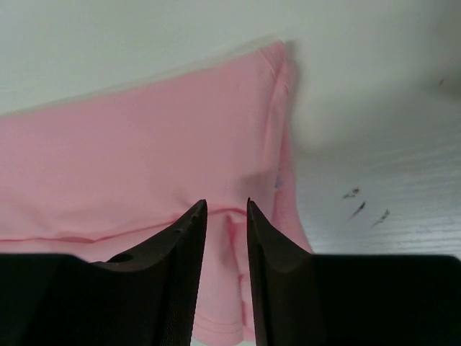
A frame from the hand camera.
How far is the light pink soft cloth t-shirt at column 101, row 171 laterally from where the fingertips are?
[a] left by 0.101 meters
[b] right by 0.101 meters
a
How far is the light pink soft cloth t-shirt beyond where the jaws currently end, along the gripper axis?
[a] 0.201 meters
[b] 0.111 meters
[c] 0.364 meters
[d] 0.061 meters
d
